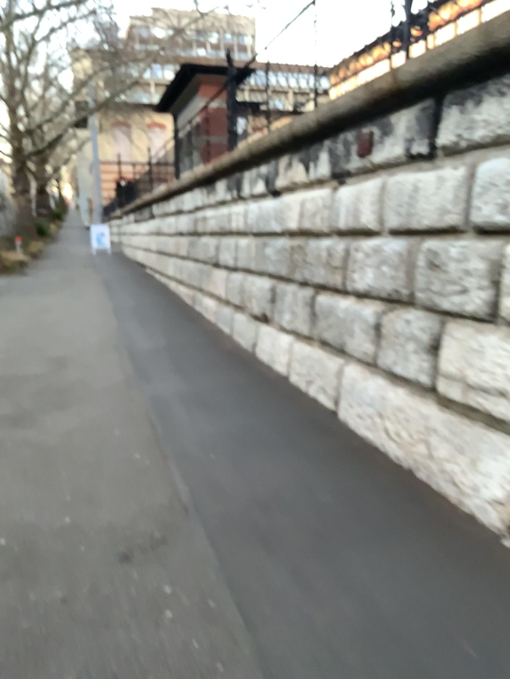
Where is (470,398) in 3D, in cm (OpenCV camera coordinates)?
(113, 34, 300)

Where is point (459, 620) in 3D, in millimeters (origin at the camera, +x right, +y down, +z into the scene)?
(769, 1081, 2150)

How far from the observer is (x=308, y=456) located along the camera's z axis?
368 centimetres

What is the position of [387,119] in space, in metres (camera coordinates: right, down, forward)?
(0.91, -1.45, 3.91)

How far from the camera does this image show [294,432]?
4.12 m

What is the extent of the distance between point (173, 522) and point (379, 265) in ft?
7.18

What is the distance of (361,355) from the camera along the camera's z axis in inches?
166

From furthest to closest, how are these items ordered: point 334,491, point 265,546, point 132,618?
1. point 334,491
2. point 265,546
3. point 132,618

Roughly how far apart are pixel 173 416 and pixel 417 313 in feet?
6.65

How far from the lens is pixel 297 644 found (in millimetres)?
2018

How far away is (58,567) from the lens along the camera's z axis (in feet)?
8.22

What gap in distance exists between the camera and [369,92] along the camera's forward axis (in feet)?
12.9

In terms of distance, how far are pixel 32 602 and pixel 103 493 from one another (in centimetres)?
95

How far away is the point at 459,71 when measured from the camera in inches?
122

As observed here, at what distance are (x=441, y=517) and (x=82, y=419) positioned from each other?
9.09ft

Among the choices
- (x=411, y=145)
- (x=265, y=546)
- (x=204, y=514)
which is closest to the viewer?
(x=265, y=546)

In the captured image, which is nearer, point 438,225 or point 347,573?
point 347,573

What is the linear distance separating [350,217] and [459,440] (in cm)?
204

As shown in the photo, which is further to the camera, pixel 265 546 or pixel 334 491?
pixel 334 491

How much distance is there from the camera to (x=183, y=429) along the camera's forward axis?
4172 mm

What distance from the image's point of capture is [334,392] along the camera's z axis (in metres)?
4.58

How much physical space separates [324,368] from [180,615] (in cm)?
292

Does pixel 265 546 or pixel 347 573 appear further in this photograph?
pixel 265 546
